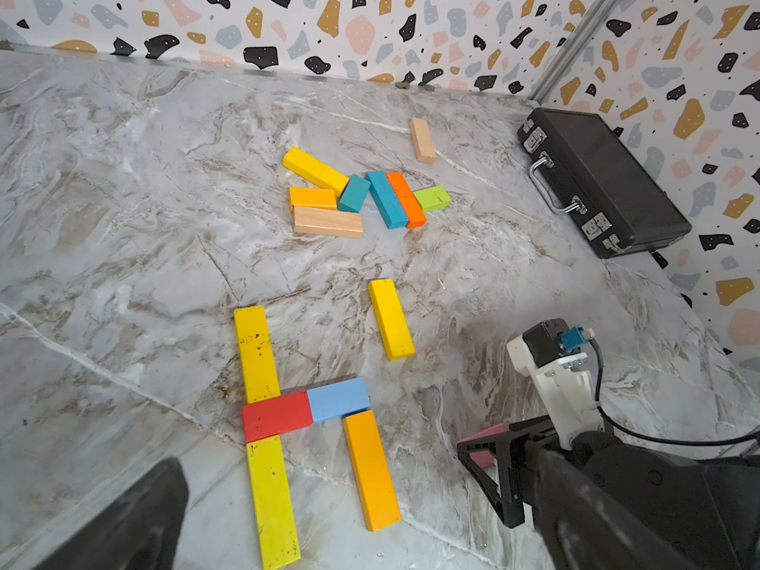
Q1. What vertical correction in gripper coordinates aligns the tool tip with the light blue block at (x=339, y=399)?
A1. Down: 170 mm.

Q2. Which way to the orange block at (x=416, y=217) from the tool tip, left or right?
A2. Right.

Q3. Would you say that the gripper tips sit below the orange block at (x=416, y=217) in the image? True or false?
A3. True.

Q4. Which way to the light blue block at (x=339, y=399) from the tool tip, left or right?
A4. Left.

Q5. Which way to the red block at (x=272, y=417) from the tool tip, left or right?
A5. Left.

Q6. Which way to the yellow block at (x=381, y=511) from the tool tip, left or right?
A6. Right.

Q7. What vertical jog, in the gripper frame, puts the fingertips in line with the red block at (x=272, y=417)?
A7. Down: 164 mm.

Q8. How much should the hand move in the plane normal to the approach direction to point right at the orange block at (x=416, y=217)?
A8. Right: 81 mm, down: 73 mm.

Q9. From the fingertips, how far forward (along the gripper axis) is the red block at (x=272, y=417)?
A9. 168 mm.

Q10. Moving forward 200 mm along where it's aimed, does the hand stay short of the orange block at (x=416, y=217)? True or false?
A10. True.

